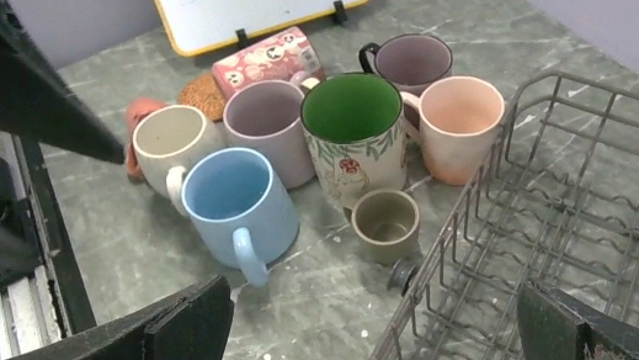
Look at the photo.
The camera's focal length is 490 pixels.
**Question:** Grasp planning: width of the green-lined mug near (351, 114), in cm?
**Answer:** 9.8 centimetres

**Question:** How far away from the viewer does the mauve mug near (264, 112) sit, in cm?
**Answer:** 57.0 centimetres

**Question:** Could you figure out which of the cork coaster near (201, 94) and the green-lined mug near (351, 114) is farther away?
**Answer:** the cork coaster

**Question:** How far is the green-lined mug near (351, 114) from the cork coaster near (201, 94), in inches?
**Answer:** 10.0 inches

